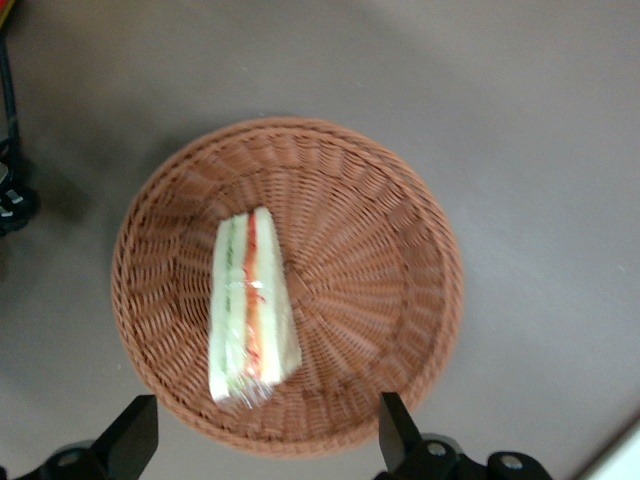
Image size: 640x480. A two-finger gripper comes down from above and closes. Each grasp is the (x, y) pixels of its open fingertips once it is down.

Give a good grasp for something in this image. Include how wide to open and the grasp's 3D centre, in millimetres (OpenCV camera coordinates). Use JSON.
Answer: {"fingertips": [[196, 337], [295, 323]], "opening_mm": 75, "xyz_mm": [-57, 63, 284]}

